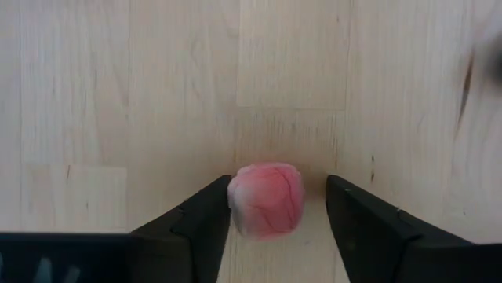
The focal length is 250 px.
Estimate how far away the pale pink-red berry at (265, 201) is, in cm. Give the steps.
Actual size ~ 2.9 cm
Edge pixels: (265, 163), (265, 238)
Size in the image = 238 - 163 = 75 px
Depth = focal length * actual size / size in the image = 250 * 2.9 / 75 = 9.7 cm
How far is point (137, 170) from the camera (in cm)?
11.3
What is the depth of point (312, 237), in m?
0.115
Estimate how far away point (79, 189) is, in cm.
11.3
